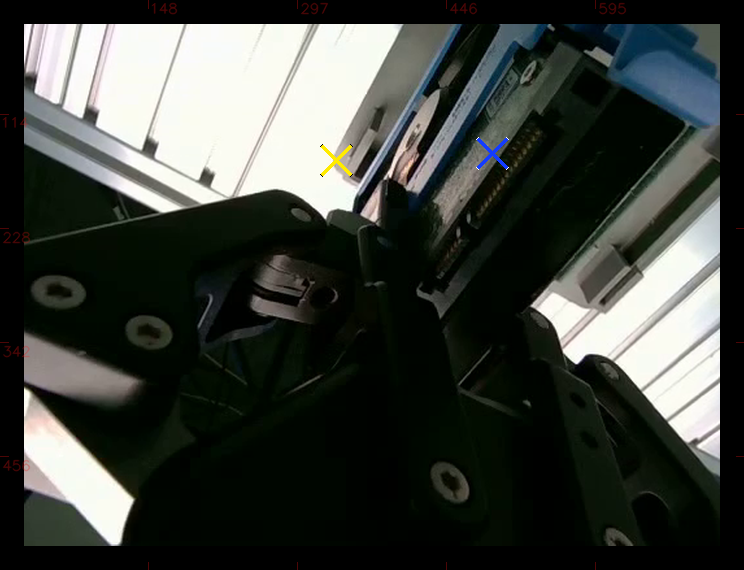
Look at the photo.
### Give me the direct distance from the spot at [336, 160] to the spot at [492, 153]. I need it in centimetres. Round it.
21cm.

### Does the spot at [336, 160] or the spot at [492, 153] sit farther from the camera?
The spot at [336, 160].

